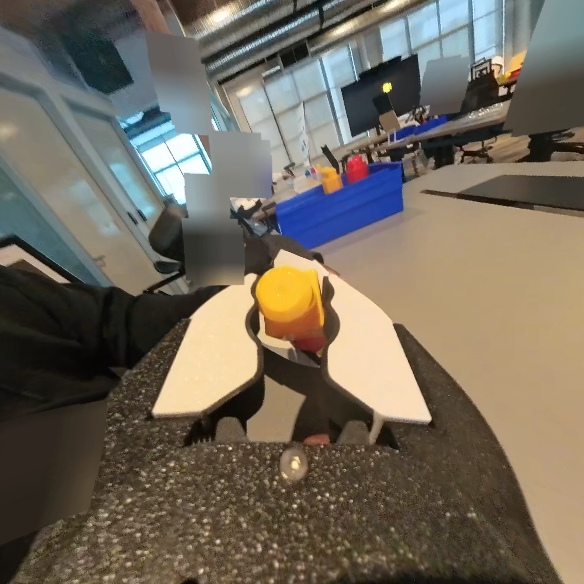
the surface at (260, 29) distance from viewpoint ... 395.2 centimeters
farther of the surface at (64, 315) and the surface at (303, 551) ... the surface at (64, 315)
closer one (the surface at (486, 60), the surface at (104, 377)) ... the surface at (104, 377)
